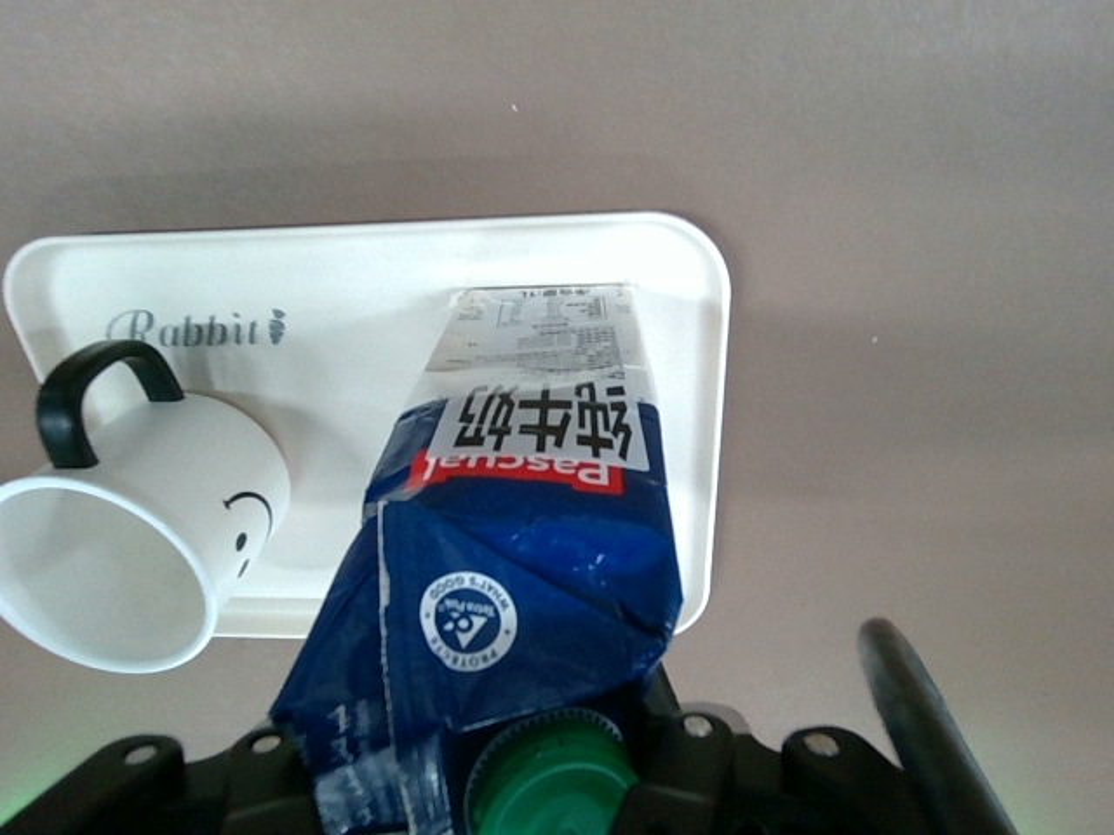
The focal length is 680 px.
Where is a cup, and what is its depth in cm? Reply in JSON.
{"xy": [129, 540], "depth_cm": 30.2}
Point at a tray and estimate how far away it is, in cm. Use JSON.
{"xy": [307, 326], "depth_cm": 29.3}
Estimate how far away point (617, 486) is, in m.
0.131
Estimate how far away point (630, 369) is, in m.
0.189
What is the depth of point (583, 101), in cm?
24.9
